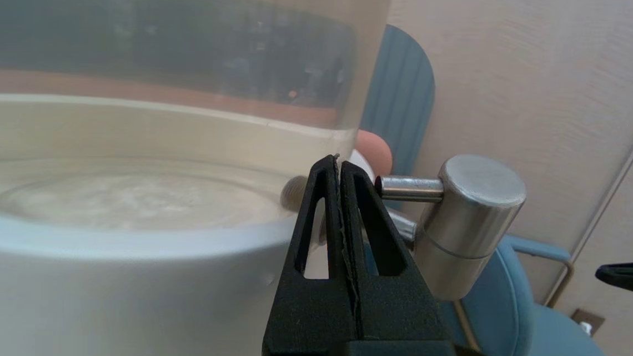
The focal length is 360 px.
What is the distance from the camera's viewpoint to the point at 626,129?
960 mm

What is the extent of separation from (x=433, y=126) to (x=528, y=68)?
0.261 m

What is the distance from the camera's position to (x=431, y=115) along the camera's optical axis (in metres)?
1.010

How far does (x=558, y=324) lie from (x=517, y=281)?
0.652 metres

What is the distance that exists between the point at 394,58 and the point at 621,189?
0.714m

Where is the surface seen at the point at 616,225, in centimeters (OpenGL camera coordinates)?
(84.8, -13.6, -105.6)

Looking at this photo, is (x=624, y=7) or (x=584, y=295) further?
(x=584, y=295)

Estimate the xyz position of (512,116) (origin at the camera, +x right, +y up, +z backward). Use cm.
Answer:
(51.9, 16.3, -98.5)

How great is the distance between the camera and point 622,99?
36.80 inches

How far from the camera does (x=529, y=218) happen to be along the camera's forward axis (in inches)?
42.62

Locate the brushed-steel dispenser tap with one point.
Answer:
[471,224]

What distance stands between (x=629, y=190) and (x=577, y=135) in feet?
0.720

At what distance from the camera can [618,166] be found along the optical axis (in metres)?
0.996

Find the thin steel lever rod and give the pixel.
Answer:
(409,187)

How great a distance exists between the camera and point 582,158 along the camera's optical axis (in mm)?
1001

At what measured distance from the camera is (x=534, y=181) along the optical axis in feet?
3.419

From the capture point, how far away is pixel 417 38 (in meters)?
0.943
